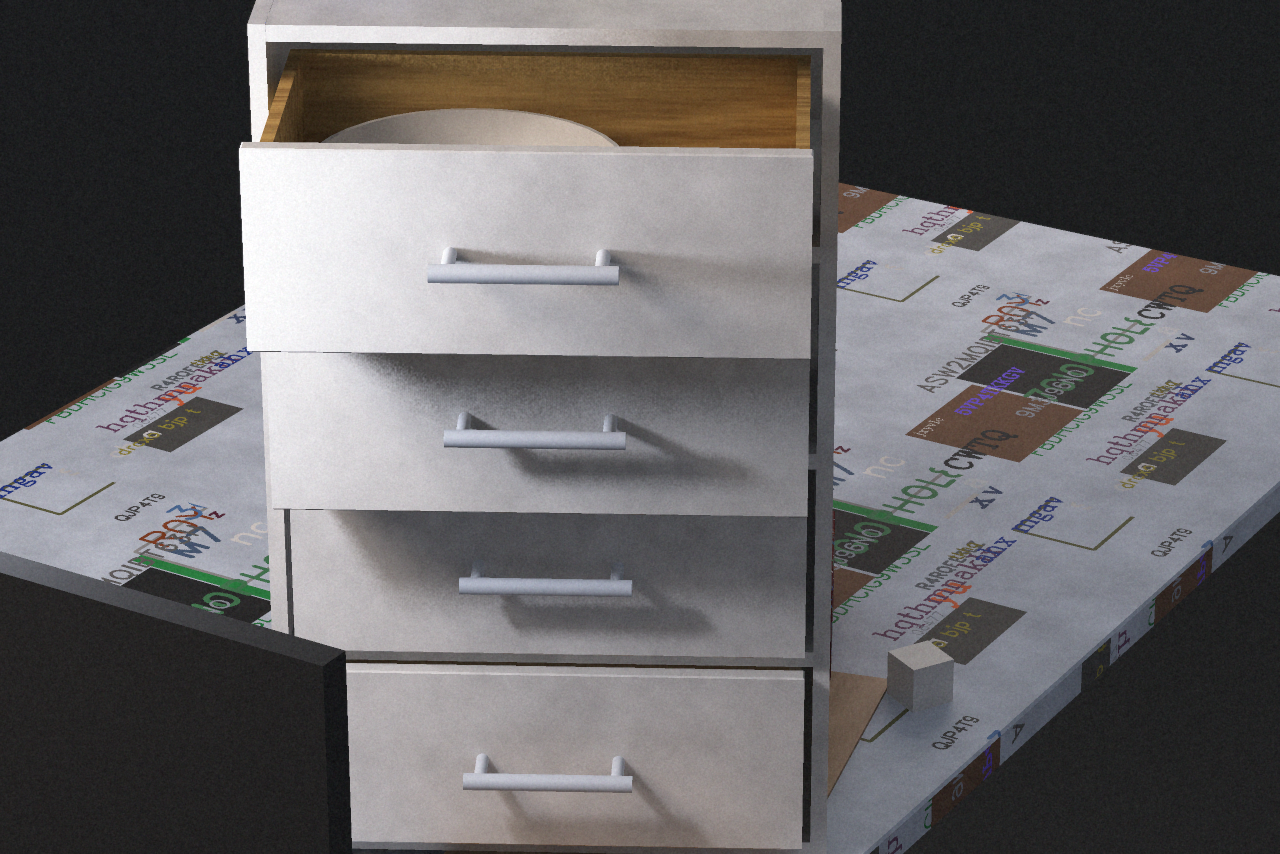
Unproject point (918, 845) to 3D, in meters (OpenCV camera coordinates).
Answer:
(0.290, 0.435, 4.563)

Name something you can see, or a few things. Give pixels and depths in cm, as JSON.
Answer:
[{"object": "block", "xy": [920, 676], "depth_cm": 301.9}]

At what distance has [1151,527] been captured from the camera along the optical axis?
329.6 cm

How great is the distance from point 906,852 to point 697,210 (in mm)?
2167

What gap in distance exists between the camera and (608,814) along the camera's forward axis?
2.821 meters

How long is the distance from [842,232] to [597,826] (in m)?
1.120

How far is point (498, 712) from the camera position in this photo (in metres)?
2.793

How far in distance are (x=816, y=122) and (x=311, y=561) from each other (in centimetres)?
44.2

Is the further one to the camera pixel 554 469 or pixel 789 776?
pixel 789 776

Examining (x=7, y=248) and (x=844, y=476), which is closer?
(x=844, y=476)

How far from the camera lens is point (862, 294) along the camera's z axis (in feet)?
12.177

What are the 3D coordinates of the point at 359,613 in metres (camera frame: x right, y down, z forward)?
(-0.177, 0.118, 2.768)

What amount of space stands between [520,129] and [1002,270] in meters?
1.142

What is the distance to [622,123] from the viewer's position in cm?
269.4

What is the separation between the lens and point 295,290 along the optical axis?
250.1 centimetres

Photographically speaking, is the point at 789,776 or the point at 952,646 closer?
the point at 789,776

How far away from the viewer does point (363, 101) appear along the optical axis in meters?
2.694

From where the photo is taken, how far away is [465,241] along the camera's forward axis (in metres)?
2.485
